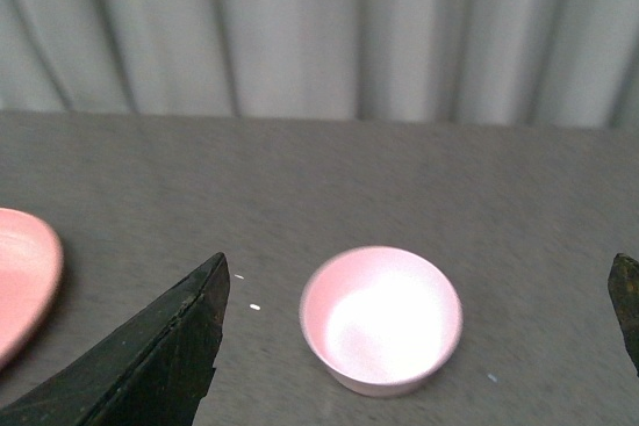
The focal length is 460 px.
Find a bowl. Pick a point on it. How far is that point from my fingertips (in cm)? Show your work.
Where the fingertips would meet: pixel (408, 265), depth ≈ 10.0 cm
Bowl: pixel (380, 311), depth ≈ 40.9 cm
Forward = object depth - fingertip depth = 40.9 - 10.0 = 30.9 cm
Right of the fingertips ≈ -0.1 cm
Down from the fingertips ≈ 11.1 cm
Straight-line distance = √(forward² + right² + down²) = √(30.9² + (-0.1)² + 11.1²) = 32.8 cm
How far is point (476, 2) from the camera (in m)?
0.616
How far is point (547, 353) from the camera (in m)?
0.385
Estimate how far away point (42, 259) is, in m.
0.423
